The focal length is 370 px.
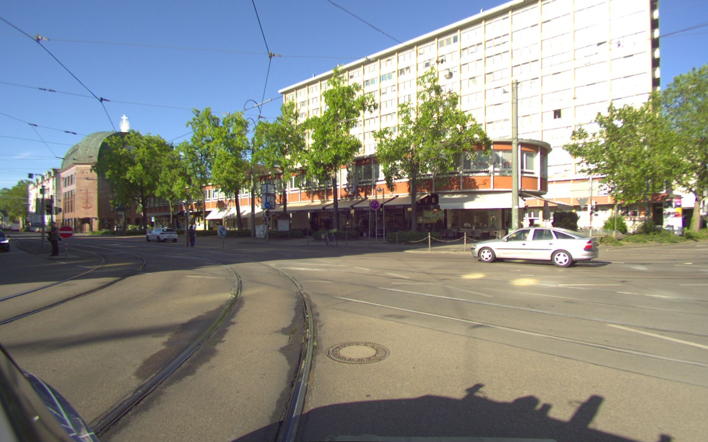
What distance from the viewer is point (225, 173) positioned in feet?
147

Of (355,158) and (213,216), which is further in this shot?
(213,216)

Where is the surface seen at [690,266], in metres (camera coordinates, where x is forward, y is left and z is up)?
(16.38, -15.20, -2.04)

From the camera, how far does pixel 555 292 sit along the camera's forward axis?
10.7 meters

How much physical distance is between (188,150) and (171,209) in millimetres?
11417

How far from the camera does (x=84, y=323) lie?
8.79m

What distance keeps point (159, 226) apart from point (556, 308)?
251ft

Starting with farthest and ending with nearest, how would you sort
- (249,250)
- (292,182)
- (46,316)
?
1. (249,250)
2. (292,182)
3. (46,316)

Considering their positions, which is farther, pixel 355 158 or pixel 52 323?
pixel 355 158

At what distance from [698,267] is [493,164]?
15.4 meters

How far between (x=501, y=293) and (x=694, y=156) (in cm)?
3804

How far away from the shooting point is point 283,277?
53.1 ft

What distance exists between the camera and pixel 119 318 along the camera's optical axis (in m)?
9.14

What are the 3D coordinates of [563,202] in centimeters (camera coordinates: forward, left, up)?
(5488, -3202, 246)

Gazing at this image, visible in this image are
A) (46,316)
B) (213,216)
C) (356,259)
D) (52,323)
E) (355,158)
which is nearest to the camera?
(52,323)

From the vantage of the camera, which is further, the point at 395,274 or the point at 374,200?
the point at 374,200

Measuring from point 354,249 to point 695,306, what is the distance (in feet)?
84.6

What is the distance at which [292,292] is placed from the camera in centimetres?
1200

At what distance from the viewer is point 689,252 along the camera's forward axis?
1037 inches

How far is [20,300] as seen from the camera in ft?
41.3

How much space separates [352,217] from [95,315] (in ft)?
104

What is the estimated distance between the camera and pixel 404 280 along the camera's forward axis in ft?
46.2

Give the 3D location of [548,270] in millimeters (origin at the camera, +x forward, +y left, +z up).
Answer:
(13150, -7133, -1779)
